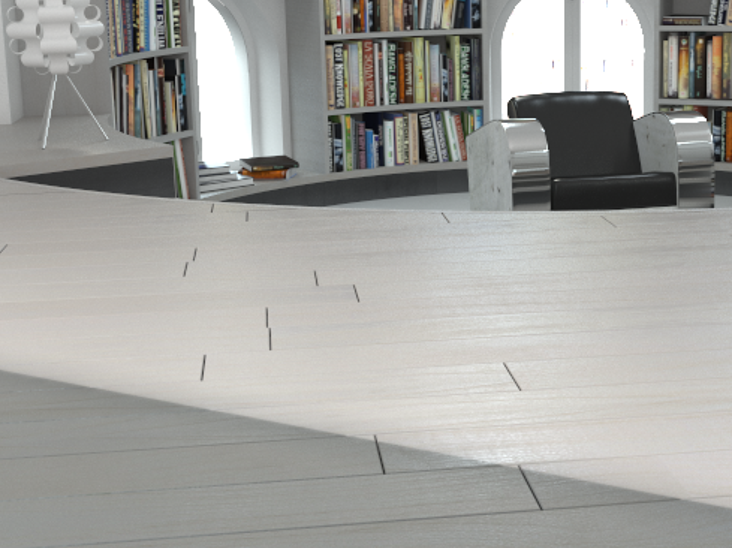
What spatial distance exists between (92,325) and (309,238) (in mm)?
721

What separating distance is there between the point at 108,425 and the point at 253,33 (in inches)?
224

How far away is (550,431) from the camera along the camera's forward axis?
5.32 feet

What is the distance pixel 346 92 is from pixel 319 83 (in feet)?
0.59

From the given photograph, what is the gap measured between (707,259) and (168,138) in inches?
157

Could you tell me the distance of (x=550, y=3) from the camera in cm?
3166

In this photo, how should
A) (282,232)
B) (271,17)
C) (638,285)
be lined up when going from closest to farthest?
1. (638,285)
2. (282,232)
3. (271,17)

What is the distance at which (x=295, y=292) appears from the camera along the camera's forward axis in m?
2.36

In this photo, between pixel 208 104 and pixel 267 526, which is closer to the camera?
pixel 267 526

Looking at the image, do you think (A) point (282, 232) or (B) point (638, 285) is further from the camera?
(A) point (282, 232)

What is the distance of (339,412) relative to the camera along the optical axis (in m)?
1.72

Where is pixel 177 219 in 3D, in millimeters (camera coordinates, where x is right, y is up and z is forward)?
(-432, 126, 3076)

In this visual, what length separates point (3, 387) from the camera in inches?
74.1

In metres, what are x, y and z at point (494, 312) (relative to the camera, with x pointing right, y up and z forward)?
(0.21, -0.06, 2.18)

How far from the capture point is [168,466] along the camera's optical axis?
61.5 inches

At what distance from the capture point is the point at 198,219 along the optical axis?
3.07 metres

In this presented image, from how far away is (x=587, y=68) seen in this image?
32126 millimetres

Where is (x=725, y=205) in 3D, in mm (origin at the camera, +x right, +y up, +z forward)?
(1848, 350, 6730)

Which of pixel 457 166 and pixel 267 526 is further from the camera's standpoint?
pixel 457 166

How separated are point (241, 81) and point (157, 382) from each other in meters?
15.9

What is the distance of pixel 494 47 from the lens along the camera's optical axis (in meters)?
7.68

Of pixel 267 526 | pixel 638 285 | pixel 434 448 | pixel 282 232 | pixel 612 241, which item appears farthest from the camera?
pixel 282 232

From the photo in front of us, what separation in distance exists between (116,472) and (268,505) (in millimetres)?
215
